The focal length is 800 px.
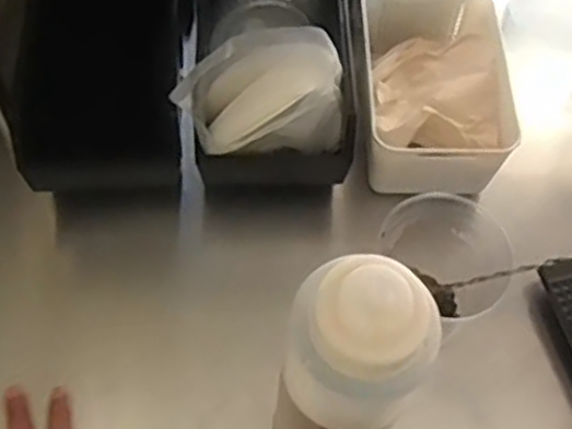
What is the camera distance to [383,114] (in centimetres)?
67.0

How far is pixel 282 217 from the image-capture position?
733mm

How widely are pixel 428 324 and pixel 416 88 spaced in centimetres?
35.3

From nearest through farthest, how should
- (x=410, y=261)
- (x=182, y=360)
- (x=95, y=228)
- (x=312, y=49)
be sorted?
(x=312, y=49) < (x=410, y=261) < (x=95, y=228) < (x=182, y=360)

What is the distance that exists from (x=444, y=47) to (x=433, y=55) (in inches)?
0.86

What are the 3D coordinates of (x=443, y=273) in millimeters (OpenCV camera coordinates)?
(128, 47, 652)

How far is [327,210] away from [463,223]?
160 mm

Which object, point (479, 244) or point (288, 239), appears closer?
point (479, 244)

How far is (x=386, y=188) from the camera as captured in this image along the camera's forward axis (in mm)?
691

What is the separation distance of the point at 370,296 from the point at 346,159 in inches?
11.57

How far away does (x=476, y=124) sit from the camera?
0.666m

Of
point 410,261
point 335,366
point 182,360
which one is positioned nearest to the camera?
point 335,366

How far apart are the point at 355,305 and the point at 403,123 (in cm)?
30.6

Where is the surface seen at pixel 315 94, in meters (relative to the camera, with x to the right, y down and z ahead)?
(0.022, -0.089, 0.589)

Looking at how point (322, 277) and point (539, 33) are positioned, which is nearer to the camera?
point (322, 277)

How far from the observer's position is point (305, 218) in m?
0.731

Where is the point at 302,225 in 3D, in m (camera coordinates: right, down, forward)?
(0.015, 0.010, 0.740)

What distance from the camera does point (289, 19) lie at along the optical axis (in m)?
0.695

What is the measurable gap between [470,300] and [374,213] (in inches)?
5.05

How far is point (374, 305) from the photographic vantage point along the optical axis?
1.235ft

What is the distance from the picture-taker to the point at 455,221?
0.595 m

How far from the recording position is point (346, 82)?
63.7cm

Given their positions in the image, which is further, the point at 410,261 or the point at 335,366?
the point at 410,261
